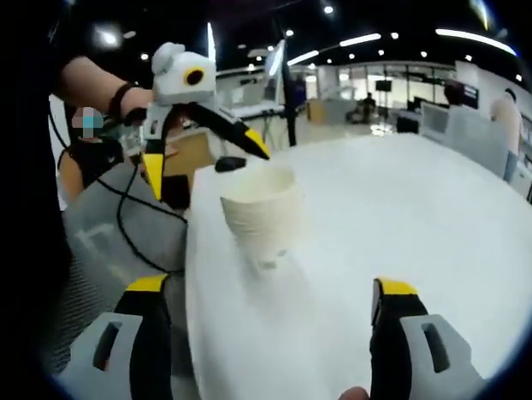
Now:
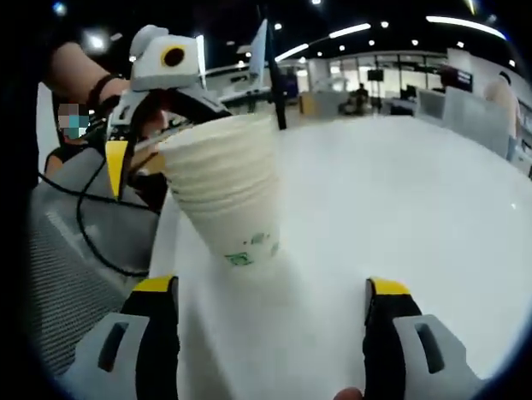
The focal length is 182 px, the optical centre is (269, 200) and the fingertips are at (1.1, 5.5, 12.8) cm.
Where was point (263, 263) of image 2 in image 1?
[281, 266]
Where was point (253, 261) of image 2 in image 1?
[272, 265]
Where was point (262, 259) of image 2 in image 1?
[280, 263]
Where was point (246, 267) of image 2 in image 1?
[266, 270]
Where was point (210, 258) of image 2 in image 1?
[234, 262]
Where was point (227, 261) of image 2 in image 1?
[248, 265]
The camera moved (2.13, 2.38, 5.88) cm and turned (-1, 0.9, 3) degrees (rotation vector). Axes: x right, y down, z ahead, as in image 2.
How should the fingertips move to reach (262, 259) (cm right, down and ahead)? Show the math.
Match in image 1: (280, 263)
Lens distortion: too large to triangulate
Depth by eye: about 13.7 cm
Right of the camera: about -0.6 cm
Down from the camera: about 4.6 cm
Offset = (right, down, depth) - fingertips = (-0.6, 4.6, 13.7) - (1.1, 5.5, 12.8) = (-1.7, -0.9, 0.9) cm
Would the fingertips close on that exact spot? maybe
